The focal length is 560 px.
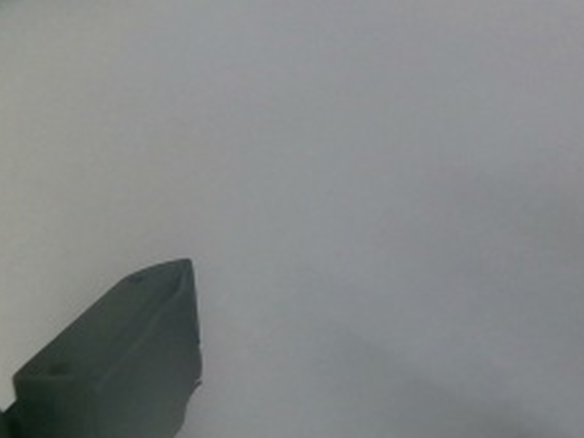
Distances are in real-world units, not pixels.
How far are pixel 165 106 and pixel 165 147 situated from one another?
1.06 inches

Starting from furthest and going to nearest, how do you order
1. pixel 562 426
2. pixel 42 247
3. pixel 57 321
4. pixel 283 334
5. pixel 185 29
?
pixel 185 29, pixel 42 247, pixel 57 321, pixel 283 334, pixel 562 426

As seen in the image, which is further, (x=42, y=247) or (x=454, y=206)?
(x=42, y=247)

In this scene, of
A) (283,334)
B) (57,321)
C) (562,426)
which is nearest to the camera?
(562,426)

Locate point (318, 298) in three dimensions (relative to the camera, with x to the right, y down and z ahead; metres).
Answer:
(0.008, 0.024, 0.164)

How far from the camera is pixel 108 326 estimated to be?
0.07 metres

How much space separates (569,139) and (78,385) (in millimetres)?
173

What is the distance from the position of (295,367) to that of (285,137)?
0.315 ft

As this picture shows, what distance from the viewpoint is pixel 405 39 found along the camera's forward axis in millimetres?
239

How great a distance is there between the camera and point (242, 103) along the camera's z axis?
0.772 ft

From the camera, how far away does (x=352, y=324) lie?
0.511 ft

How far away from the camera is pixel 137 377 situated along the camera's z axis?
7.4cm

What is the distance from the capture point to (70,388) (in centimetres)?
6.4

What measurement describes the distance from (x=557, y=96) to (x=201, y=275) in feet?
0.46

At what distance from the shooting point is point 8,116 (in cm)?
26.8

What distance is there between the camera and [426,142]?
196 millimetres

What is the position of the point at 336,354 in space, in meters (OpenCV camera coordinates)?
(0.013, 0.037, 0.151)

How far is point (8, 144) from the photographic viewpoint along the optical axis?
9.96 inches

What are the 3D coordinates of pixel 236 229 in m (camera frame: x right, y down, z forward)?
(-0.018, 0.004, 0.191)

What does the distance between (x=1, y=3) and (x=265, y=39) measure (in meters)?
0.18

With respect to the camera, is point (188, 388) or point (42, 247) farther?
point (42, 247)

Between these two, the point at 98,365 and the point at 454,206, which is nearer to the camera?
the point at 98,365
